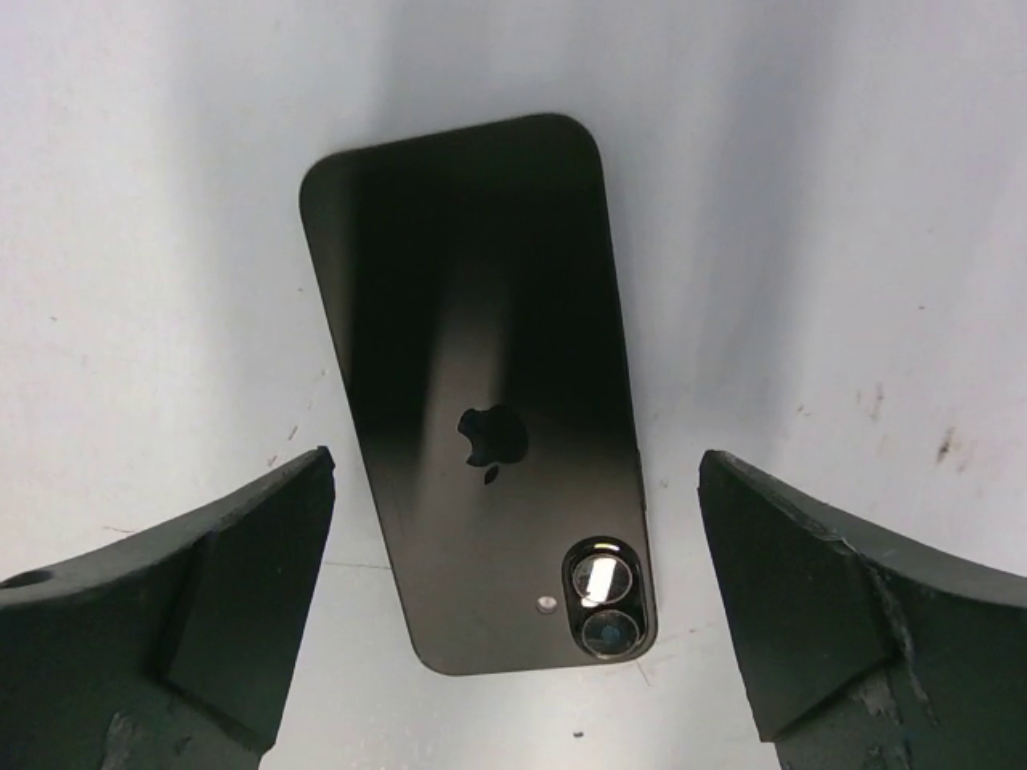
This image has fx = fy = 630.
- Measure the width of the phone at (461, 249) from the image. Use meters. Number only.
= 0.071
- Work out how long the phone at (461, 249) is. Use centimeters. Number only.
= 14.7
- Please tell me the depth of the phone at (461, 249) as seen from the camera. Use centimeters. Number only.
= 14.8
